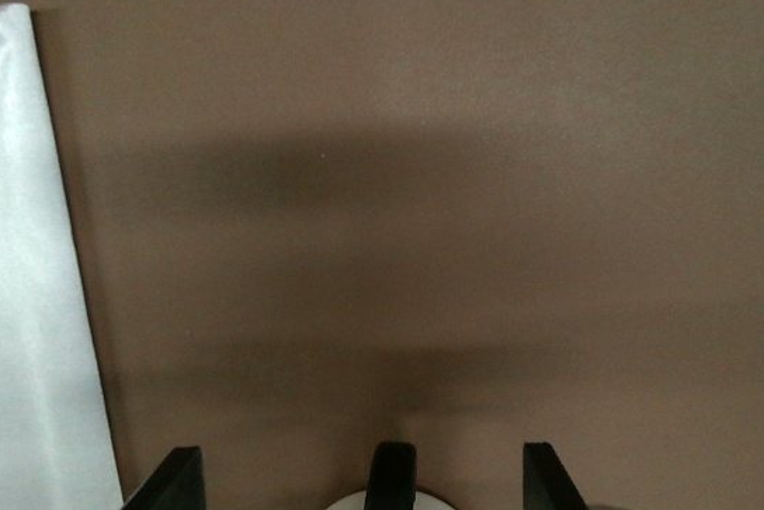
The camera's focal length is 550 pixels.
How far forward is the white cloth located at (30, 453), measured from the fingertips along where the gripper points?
Moving straight along its axis, the tool tip reaches the level of the white cloth located at (30, 453) after 3.5 in.
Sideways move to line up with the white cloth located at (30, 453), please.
The TCP must translate sideways to align with the white cloth located at (30, 453), by 6.4 in to the left.
